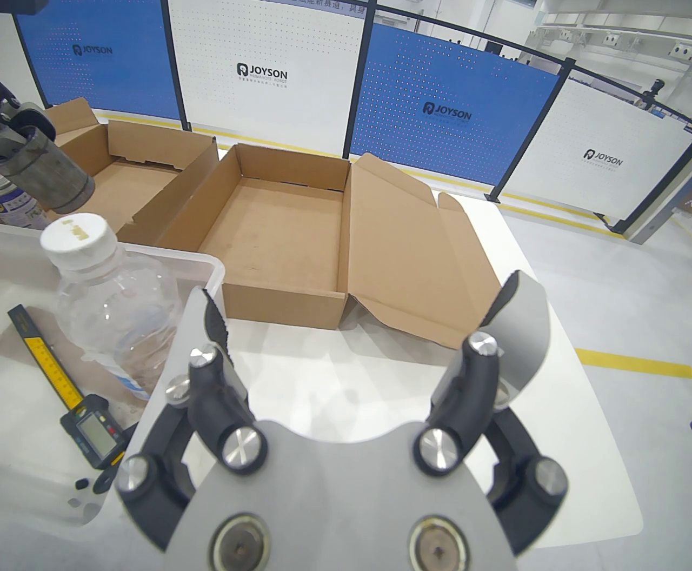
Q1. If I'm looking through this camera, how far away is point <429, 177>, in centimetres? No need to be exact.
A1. Approx. 243cm.

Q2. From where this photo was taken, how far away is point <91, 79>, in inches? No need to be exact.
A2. Approx. 80in.

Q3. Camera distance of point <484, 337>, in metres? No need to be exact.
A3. Approx. 0.08m.

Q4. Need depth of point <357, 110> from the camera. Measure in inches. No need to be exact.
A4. Approx. 82in.

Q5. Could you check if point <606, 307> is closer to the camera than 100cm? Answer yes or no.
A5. No.

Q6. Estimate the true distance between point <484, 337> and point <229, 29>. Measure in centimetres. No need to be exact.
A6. Approx. 264cm.

